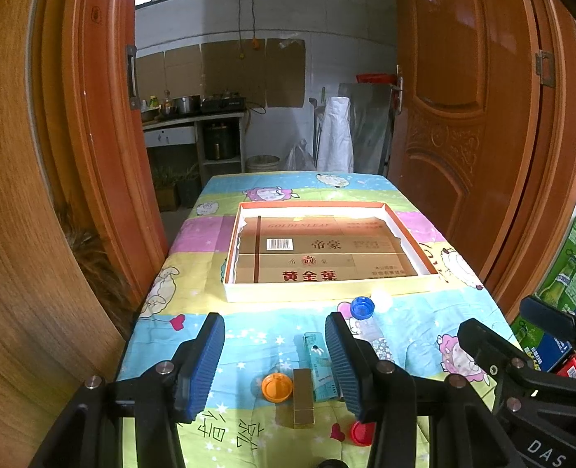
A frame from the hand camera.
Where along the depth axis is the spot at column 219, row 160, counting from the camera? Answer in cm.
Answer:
181.0 centimetres
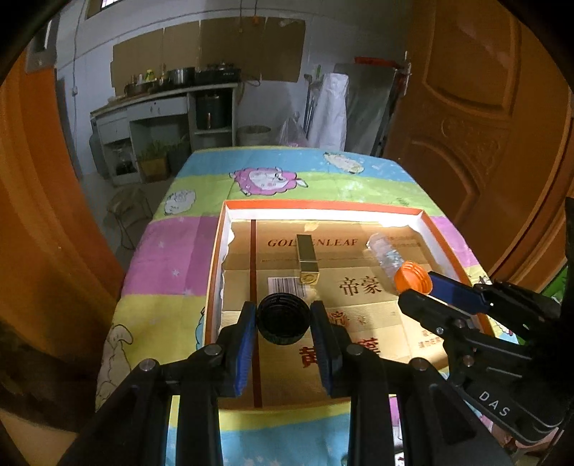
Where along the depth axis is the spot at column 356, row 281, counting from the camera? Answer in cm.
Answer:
22.5 centimetres
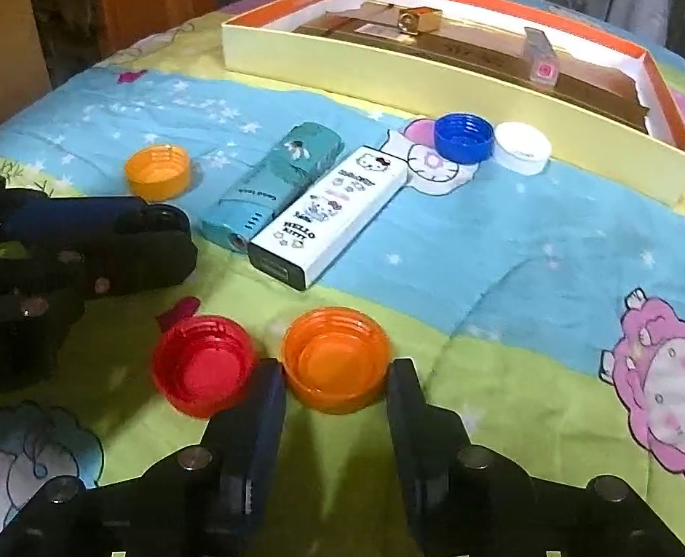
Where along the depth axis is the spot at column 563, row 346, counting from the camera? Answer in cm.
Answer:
13.8 centimetres
